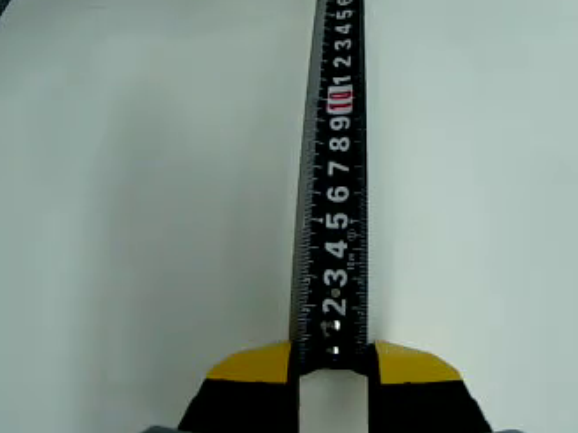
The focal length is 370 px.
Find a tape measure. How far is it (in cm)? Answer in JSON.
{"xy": [330, 252], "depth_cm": 12.5}
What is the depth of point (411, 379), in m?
0.082
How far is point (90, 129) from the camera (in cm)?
15.3
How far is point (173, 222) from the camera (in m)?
0.140
